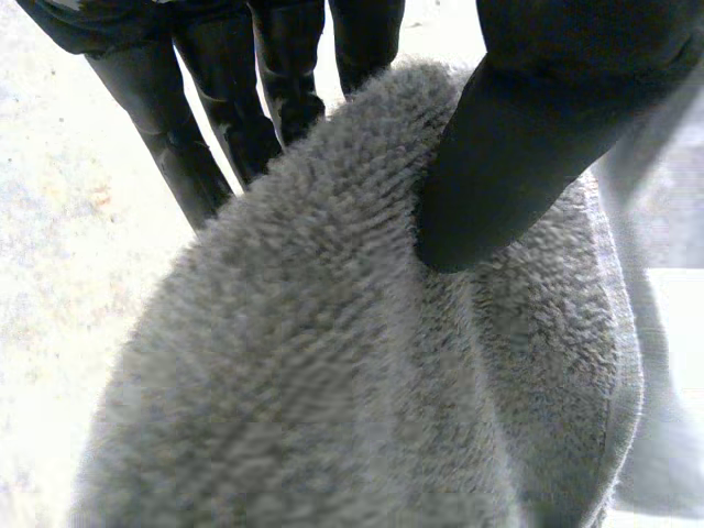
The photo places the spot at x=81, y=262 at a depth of 587 millimeters.
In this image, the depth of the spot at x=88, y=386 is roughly 592 millimeters.
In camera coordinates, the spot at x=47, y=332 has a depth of 576 millimeters.
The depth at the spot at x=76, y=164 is 584 millimeters.
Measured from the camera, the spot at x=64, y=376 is 582 millimeters away.
